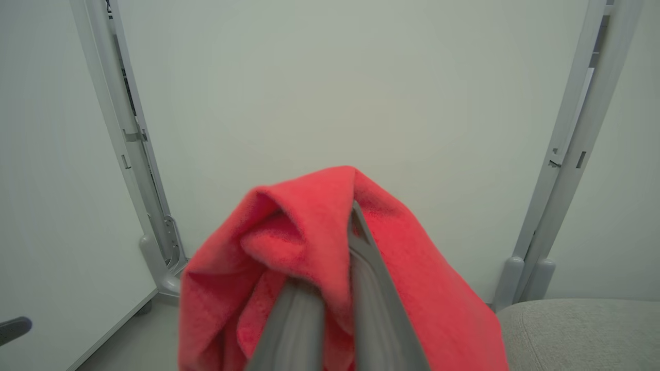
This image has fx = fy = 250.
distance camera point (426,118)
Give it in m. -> 0.528
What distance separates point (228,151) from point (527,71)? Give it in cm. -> 67.3
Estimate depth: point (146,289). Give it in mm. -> 683
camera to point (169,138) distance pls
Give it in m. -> 0.679
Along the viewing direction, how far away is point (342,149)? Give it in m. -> 0.591
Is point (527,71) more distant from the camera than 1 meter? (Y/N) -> N
